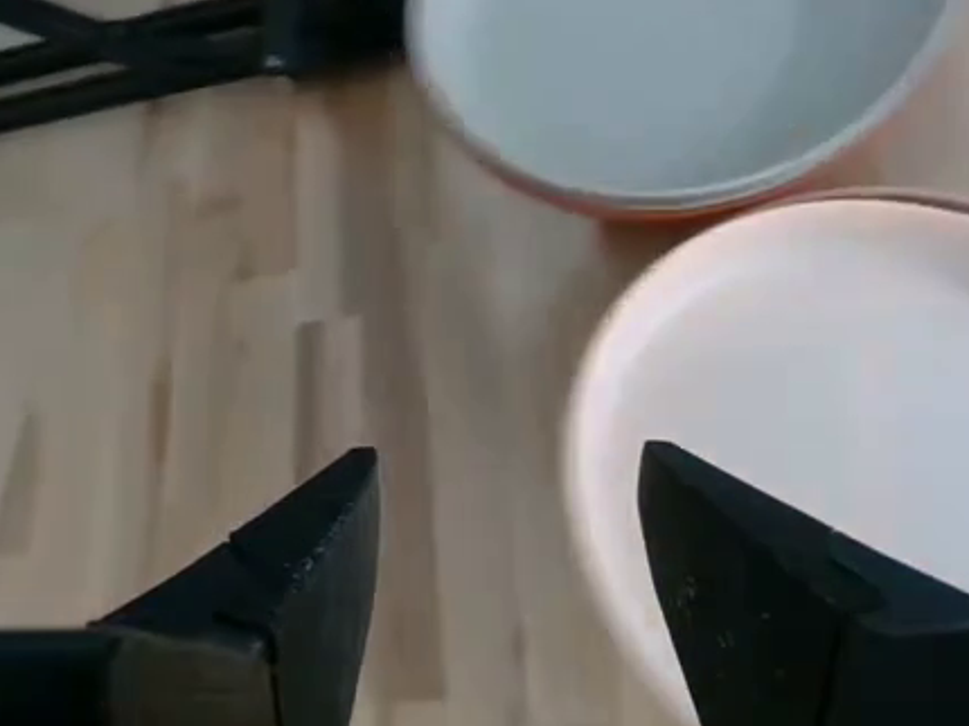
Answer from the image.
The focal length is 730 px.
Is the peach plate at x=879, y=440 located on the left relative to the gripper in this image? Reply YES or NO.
NO
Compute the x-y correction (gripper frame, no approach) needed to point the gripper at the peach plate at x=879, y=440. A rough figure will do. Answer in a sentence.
To line the gripper up with the peach plate at x=879, y=440 in its own frame, it should move 13 cm right and 5 cm down.
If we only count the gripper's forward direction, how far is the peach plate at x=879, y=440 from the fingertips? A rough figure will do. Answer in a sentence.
Depth-wise, along the approach, the peach plate at x=879, y=440 lies in front of the fingers by 11 cm.
